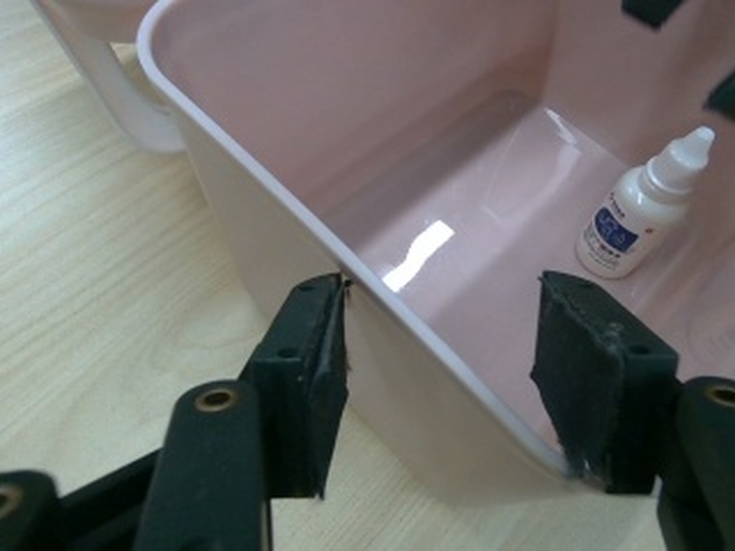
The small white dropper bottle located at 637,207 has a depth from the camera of 20.2 cm.
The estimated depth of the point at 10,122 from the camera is 26.9 cm.
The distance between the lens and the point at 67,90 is 28.2 cm.
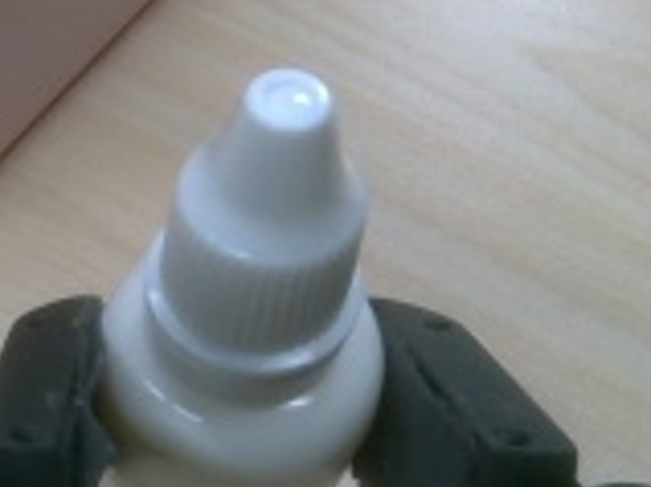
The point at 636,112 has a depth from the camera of 19.8 cm.
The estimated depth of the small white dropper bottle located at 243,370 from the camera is 7.6 cm.
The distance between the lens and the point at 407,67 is 19.7 cm.
